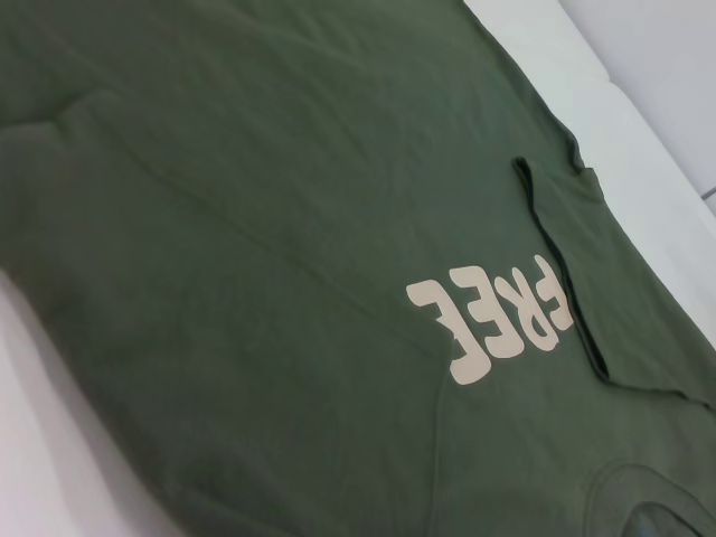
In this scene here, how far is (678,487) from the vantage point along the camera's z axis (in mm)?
379

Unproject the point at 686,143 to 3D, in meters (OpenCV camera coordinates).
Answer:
(0.405, -0.156, 0.830)

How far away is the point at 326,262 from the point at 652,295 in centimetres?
31.0

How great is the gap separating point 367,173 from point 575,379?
15.9cm

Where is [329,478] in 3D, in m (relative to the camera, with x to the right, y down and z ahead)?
(-0.007, 0.068, 0.226)

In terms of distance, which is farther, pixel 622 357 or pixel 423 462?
pixel 622 357

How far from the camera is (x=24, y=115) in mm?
228

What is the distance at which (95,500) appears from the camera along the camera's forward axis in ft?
0.586

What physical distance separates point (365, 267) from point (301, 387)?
0.266 ft

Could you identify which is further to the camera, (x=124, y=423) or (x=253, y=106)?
(x=253, y=106)

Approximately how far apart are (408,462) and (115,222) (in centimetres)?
13.5

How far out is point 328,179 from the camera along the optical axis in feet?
1.066

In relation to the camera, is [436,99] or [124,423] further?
[436,99]

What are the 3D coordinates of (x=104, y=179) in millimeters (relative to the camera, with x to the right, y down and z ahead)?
(-83, -32, 232)

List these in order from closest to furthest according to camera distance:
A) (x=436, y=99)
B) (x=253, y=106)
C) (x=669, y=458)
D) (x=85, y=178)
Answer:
(x=85, y=178)
(x=253, y=106)
(x=669, y=458)
(x=436, y=99)

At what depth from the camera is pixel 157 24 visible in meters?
0.306

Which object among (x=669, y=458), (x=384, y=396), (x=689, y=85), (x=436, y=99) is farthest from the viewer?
(x=689, y=85)

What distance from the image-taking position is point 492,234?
0.402 metres

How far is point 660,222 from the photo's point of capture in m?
0.652

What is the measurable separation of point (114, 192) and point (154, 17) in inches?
4.60

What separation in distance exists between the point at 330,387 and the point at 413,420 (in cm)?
4.1

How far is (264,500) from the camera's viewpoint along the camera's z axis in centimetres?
20.4

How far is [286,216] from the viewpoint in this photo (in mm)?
288
